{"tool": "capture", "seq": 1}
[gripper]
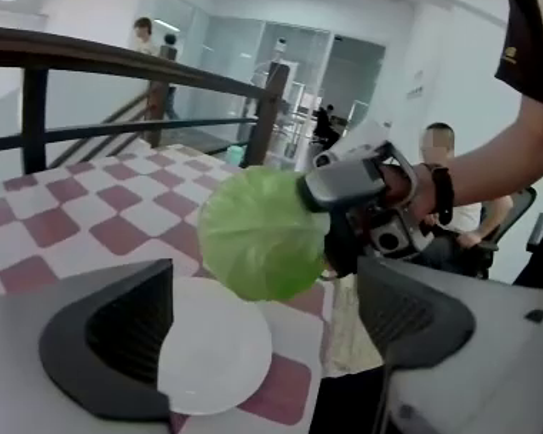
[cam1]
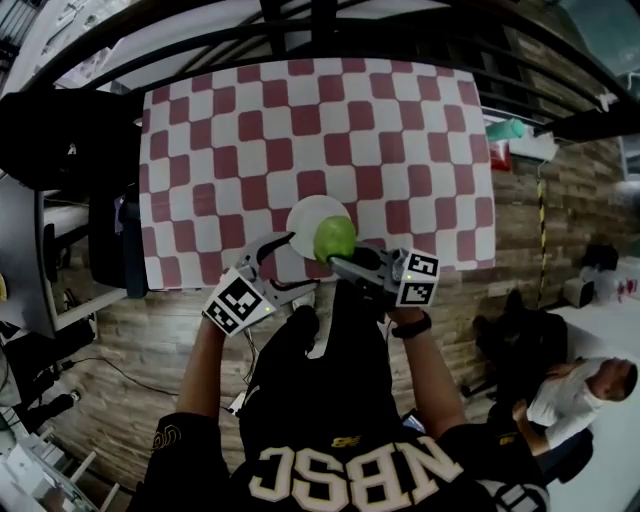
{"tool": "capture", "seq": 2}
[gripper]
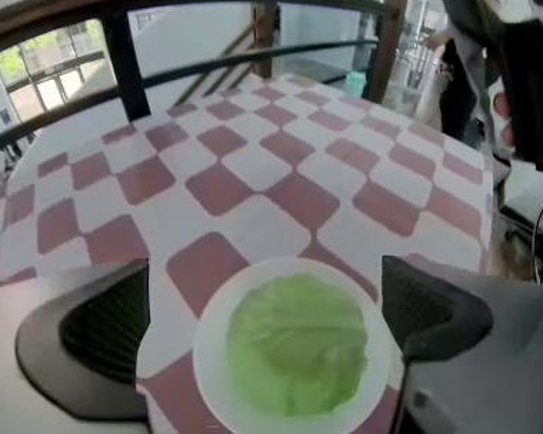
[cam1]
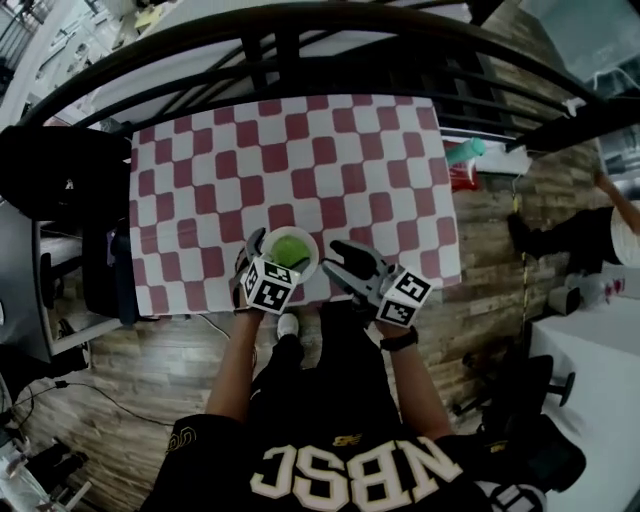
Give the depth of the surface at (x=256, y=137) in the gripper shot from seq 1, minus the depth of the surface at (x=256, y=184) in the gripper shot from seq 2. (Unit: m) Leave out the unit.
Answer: 1.50
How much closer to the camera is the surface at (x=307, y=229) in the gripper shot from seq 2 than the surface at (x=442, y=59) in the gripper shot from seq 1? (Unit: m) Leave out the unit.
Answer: 0.90
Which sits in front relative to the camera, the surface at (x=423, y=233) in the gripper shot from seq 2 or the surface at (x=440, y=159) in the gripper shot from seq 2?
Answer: surface at (x=423, y=233) in the gripper shot from seq 2
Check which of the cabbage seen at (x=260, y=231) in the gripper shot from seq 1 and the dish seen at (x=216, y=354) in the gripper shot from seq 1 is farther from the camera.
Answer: dish
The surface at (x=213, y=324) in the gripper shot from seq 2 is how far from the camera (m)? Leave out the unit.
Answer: 0.18
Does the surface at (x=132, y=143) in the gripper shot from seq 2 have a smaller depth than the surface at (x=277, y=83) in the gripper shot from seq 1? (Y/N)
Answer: Y
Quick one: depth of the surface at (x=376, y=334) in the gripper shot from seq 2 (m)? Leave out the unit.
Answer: 0.17
